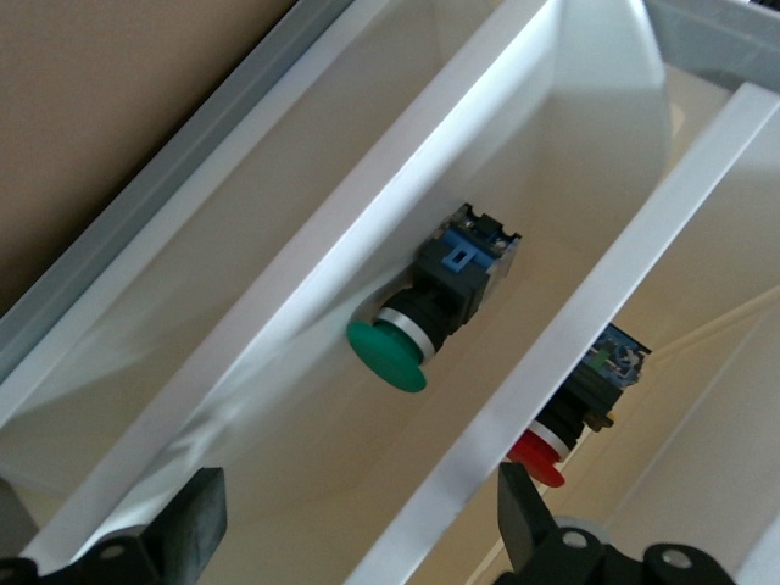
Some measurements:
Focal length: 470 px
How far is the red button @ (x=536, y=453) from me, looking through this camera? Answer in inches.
Approximately 9.1in.
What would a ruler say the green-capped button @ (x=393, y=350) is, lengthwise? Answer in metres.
Approximately 0.040m.
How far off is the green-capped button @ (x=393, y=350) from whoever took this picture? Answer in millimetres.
Approximately 189mm.
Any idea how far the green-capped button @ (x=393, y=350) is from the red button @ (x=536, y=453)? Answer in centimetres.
Approximately 9.8cm.
